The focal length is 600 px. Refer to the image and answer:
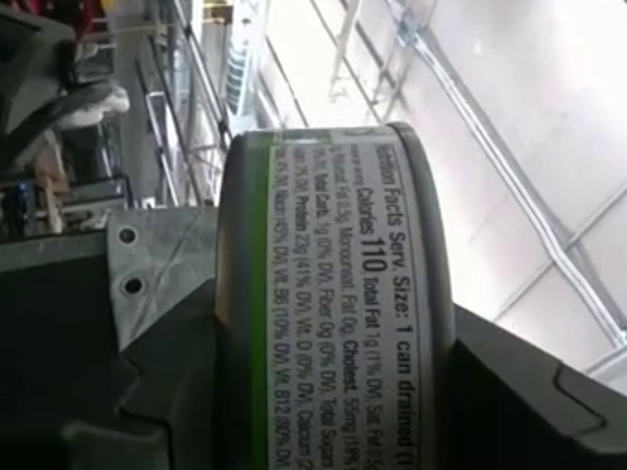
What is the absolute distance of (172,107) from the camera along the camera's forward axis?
16.460ft

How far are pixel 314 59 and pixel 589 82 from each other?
2275 millimetres

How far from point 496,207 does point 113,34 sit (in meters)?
3.37

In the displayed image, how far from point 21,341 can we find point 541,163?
85.32 inches

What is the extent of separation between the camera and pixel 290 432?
0.08 m

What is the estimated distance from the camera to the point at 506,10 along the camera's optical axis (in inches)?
102.09

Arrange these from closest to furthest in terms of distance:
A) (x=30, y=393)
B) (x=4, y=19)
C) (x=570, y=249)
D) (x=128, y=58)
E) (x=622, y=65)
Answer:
(x=4, y=19) < (x=30, y=393) < (x=622, y=65) < (x=570, y=249) < (x=128, y=58)

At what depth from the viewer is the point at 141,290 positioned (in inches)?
54.06

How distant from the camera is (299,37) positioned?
432.5 centimetres

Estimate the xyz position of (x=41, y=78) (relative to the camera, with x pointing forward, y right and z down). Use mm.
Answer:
(275, -132, -76)

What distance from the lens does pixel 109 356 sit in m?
1.32

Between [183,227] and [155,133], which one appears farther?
[155,133]

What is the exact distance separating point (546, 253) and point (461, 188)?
668mm

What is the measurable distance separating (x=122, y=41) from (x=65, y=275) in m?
4.04

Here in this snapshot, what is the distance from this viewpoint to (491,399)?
0.07 metres

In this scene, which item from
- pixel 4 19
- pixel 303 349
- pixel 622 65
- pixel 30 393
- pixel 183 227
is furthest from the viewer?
pixel 622 65

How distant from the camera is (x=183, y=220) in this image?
148.8 cm

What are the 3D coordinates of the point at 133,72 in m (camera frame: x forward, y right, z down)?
(4.947, -1.547, -1.394)

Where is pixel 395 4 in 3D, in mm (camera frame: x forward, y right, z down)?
(3316, 455, -1293)

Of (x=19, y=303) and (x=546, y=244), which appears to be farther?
(x=546, y=244)

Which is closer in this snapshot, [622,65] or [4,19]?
[4,19]

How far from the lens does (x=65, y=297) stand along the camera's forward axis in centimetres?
135.3

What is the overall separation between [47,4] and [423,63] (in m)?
2.61
